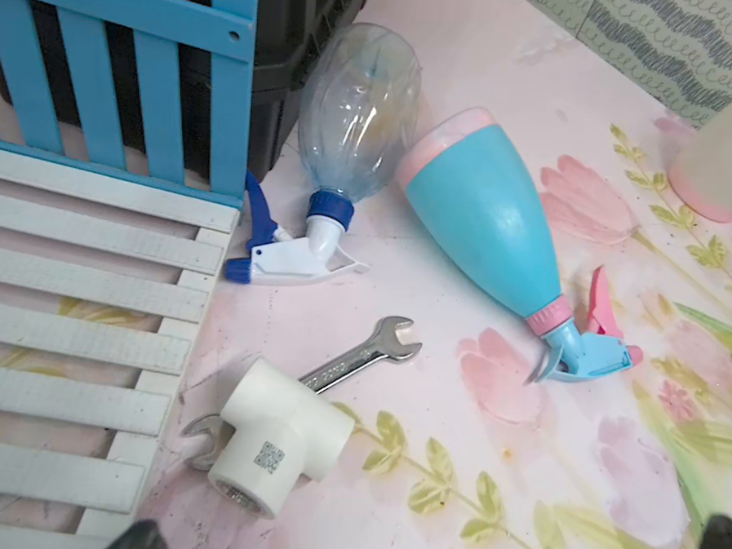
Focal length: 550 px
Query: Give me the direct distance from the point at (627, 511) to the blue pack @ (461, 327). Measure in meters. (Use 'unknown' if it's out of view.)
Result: unknown
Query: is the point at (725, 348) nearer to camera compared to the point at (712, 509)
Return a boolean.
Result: false
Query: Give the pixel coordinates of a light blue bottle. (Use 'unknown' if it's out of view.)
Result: (485, 219)
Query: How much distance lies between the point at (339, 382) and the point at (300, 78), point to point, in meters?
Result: approx 0.173 metres
